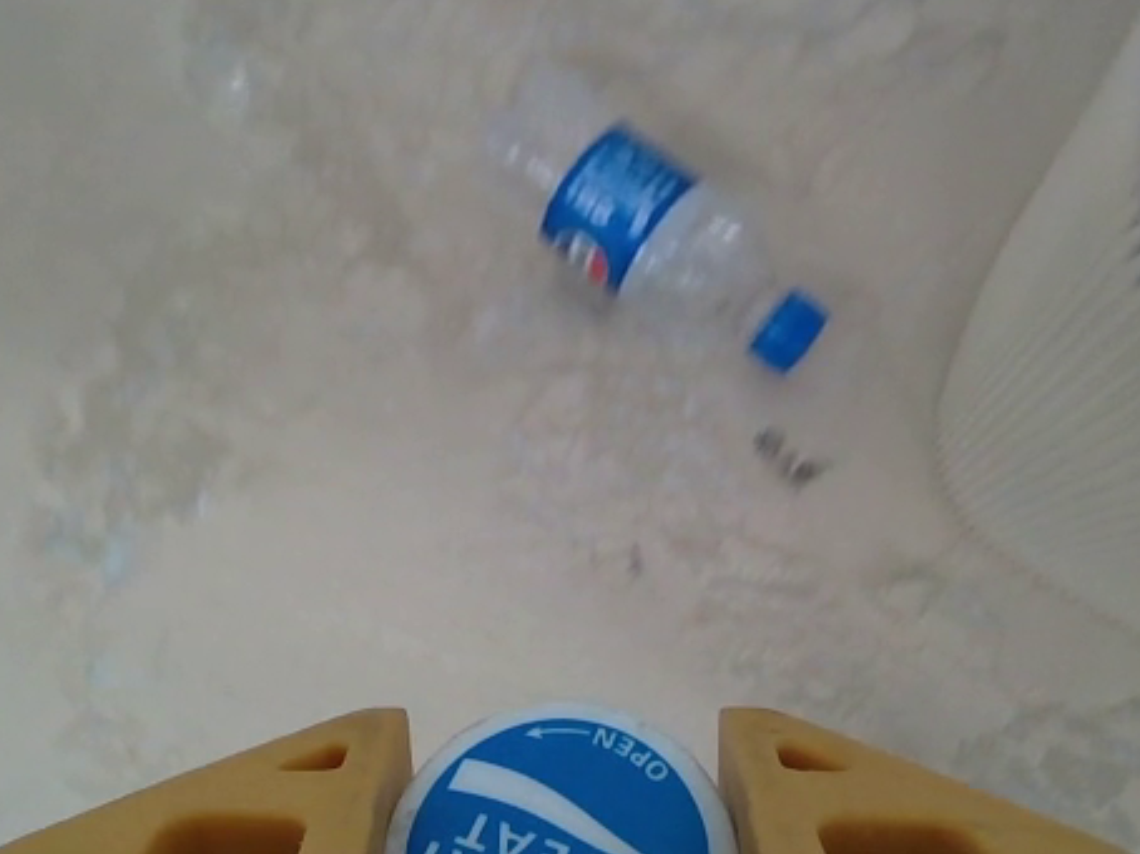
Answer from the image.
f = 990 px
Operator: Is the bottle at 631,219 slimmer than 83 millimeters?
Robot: Yes
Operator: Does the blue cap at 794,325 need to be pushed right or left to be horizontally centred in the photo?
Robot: Left
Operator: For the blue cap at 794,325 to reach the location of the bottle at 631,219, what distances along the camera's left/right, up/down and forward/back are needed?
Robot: Left 62 millimeters, then up 40 millimeters, then back 2 millimeters
